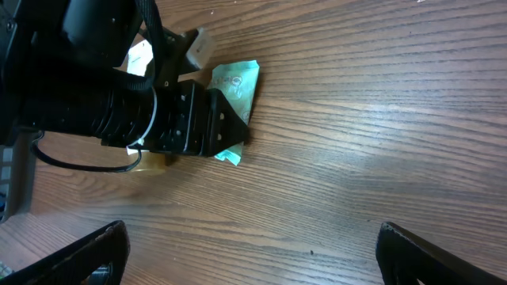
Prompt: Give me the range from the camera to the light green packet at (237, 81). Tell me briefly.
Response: 316 mm from the camera.

